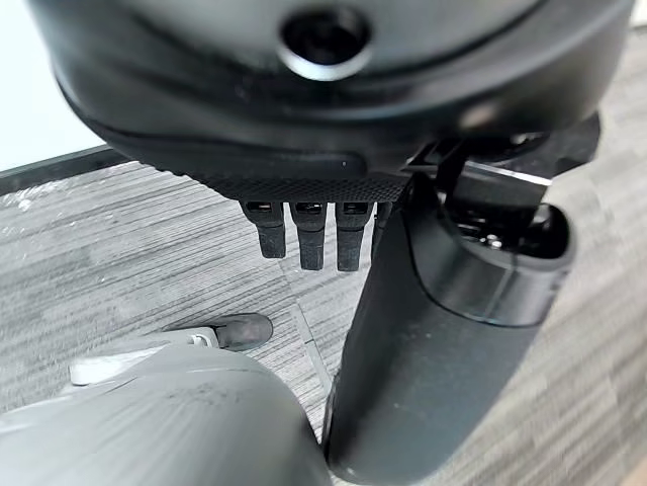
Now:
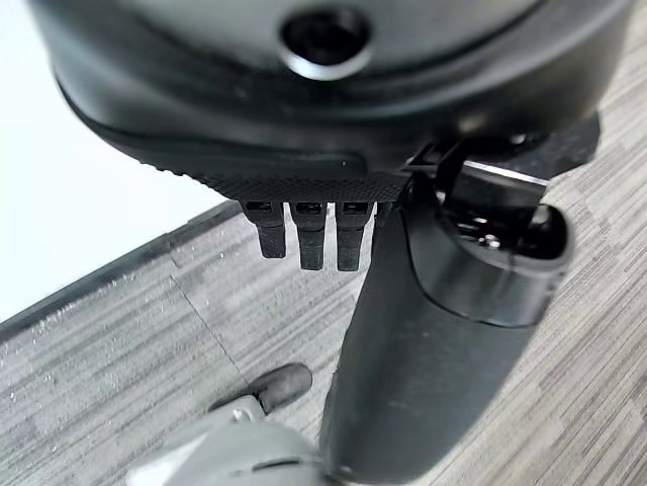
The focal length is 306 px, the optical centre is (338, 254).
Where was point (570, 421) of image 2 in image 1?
[554, 381]
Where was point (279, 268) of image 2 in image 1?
hidden
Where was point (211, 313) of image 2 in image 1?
hidden
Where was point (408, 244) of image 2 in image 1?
on the gripper
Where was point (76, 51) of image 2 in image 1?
on the gripper
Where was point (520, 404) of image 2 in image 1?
hidden
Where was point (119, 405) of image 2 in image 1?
[169, 256]
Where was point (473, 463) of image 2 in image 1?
hidden
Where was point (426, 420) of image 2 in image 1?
on the gripper
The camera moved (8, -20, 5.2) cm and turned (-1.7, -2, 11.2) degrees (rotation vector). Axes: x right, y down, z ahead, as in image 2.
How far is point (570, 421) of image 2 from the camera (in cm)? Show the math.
Same point in image 1: (554, 381)
Lens distortion: small
Without the rotation = (554, 381) rotated by (1.7, 2, -11.2) degrees = (588, 328)
Disparity in y = 328 - 421 = -93 px
Pixels from centre = 328 - 254 = 74 px
Depth = (focal length * move down - pixels from centre * move ahead) / disparity = (306 * (-20) - 74 * 5.2) / (-93) = (-6120 - 384.8) / (-93) = -6504.8 / (-93) = 69.9 cm
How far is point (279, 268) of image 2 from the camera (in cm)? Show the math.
Same point in image 1: hidden, so can't triangulate
Estimated depth ~ 58.1 cm
